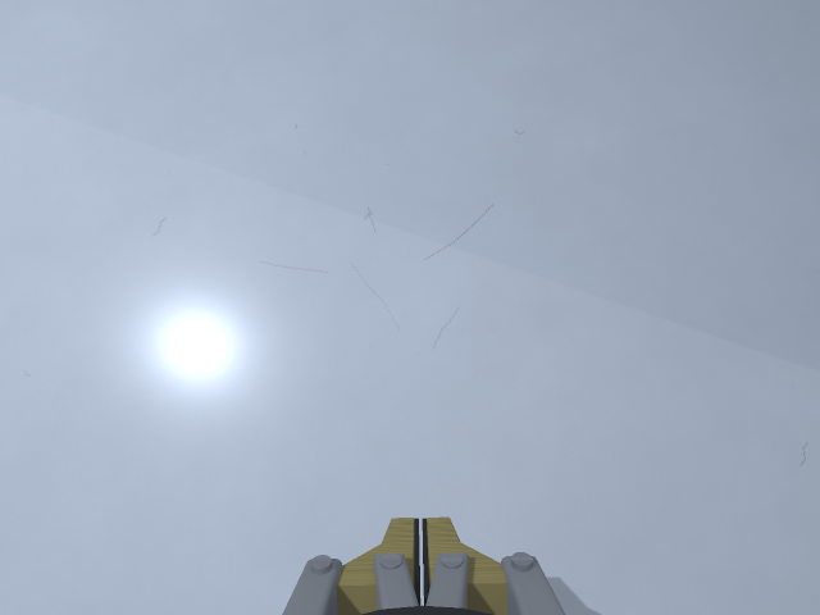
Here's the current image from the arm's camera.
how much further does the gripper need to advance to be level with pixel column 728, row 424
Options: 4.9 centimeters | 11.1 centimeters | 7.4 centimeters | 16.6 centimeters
7.4 centimeters
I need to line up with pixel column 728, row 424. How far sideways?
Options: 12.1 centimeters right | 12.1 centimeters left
12.1 centimeters right
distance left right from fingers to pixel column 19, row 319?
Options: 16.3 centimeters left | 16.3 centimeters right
16.3 centimeters left
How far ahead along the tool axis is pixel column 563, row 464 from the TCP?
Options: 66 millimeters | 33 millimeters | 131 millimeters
66 millimeters
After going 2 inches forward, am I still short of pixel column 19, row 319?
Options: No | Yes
Yes
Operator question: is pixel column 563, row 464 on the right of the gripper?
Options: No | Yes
Yes
